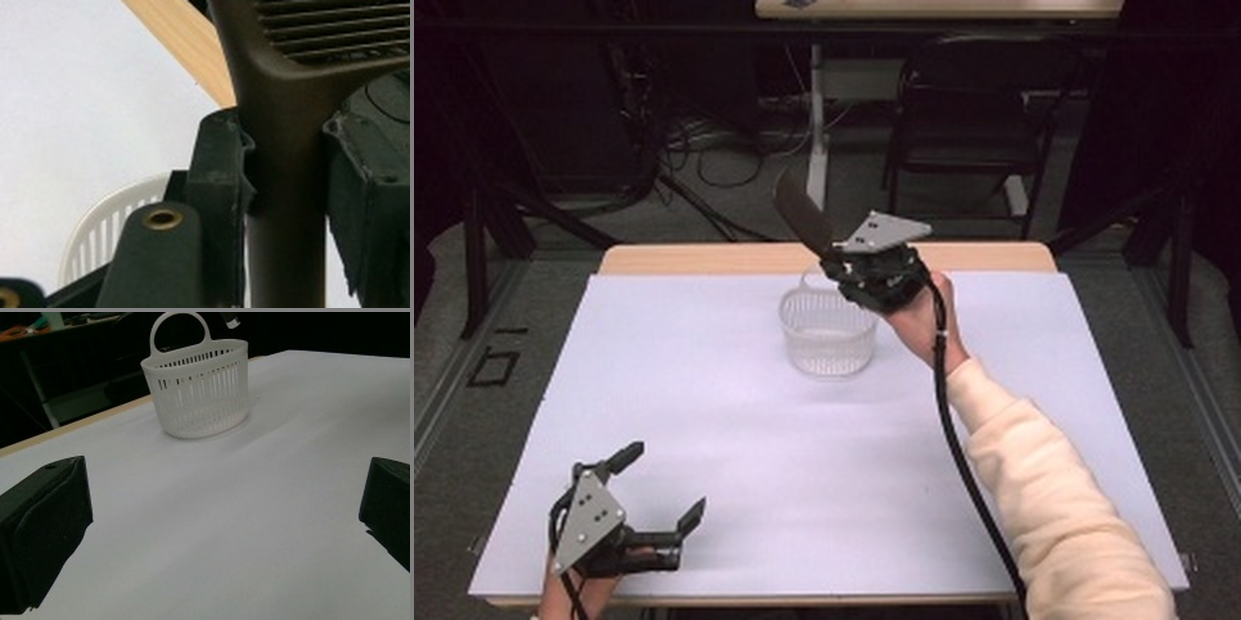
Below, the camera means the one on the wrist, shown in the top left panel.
<question>How far is the spot at pixel column 41, row 13 from where the picture was taken? Tell me briefly.</question>
<answer>It's roughly 17.5 inches from the lens.</answer>
<question>Would you say the spot at pixel column 372, row 194 is behind the basket located at column 99, row 239, depth-wise, from the camera's view? True or false?</question>
<answer>False</answer>
<question>how far away is the spot at pixel column 372, row 194 from the basket located at column 99, row 239
Tell me briefly.</question>
<answer>The distance is about 6.7 inches.</answer>
<question>Tell me how far it is between the spot at pixel column 276, row 304 and the spot at pixel column 41, row 13. Tell me briefly.</question>
<answer>16.6 inches or so.</answer>
<question>How far from the camera would you say the spot at pixel column 276, row 304 is? Tell me briefly.</question>
<answer>3.8 inches from the camera.</answer>
